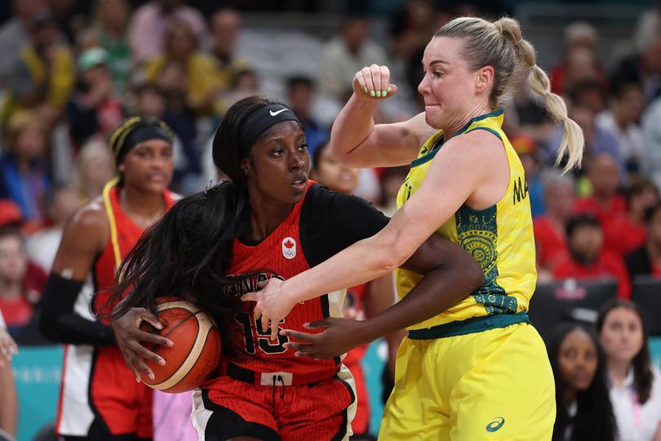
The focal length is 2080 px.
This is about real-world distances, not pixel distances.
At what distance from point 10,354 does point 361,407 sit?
5.76 feet

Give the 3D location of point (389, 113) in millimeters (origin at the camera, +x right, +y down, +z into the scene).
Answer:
(663, -1194, 23359)

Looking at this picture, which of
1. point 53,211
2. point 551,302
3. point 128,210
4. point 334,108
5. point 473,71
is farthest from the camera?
point 334,108

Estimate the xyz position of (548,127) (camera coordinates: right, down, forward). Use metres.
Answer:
(2.29, -0.97, 21.84)

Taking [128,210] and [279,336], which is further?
[128,210]

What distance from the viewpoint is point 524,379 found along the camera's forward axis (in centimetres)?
683

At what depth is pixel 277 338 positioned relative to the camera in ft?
23.7

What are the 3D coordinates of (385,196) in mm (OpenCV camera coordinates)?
(453, -198, 17141)

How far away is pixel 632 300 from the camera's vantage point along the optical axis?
48.5ft

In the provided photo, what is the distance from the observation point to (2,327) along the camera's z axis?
368 inches

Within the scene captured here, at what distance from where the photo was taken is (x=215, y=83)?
829 inches

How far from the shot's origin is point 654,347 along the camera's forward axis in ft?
46.4

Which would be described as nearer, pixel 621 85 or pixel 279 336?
pixel 279 336

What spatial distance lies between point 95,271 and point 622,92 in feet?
50.5

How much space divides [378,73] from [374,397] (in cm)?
647

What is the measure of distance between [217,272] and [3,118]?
12959 mm

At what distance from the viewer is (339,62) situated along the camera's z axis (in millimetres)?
22922

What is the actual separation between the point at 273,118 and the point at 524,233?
3.08ft

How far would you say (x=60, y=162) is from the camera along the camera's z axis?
63.7 ft

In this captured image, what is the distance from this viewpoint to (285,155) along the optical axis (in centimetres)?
702

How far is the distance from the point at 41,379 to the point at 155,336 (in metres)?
6.00

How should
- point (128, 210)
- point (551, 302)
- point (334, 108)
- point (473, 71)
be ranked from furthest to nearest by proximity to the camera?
1. point (334, 108)
2. point (551, 302)
3. point (128, 210)
4. point (473, 71)

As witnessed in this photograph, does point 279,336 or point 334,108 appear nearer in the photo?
point 279,336
